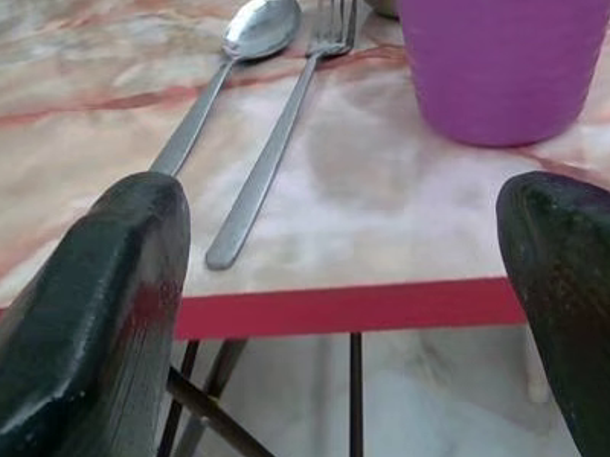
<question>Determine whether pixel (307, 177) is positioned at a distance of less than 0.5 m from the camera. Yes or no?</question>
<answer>yes</answer>
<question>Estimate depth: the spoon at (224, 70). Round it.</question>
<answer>about 0.29 m</answer>
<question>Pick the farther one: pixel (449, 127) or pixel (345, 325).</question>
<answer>pixel (449, 127)</answer>
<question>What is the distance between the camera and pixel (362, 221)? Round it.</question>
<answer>about 0.19 m</answer>
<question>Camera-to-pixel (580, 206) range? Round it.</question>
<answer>about 0.08 m</answer>
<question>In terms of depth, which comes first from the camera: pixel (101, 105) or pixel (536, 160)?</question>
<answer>pixel (536, 160)</answer>
